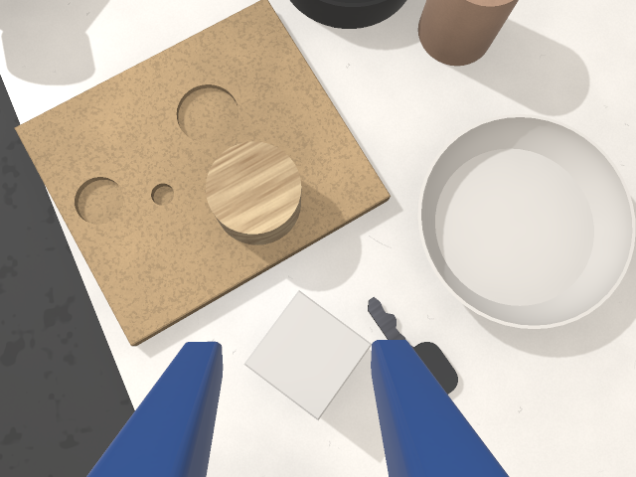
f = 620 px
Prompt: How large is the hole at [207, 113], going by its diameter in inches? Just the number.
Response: 1

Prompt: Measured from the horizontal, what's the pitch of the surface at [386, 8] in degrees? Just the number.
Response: 87

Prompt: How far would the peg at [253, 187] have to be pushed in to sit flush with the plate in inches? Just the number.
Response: 1

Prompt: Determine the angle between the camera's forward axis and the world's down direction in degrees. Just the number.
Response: 11

